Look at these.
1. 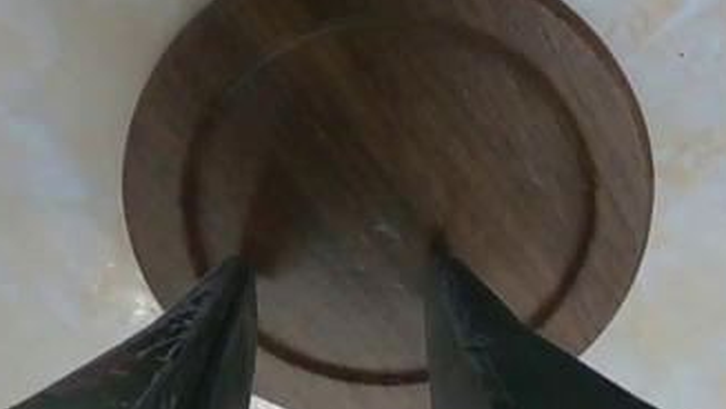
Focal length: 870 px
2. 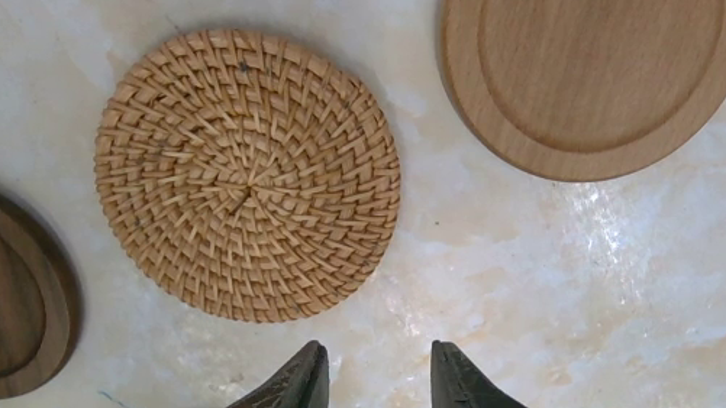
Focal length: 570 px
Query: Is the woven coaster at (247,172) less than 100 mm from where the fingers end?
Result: yes
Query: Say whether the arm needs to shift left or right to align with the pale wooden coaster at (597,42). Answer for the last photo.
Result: right
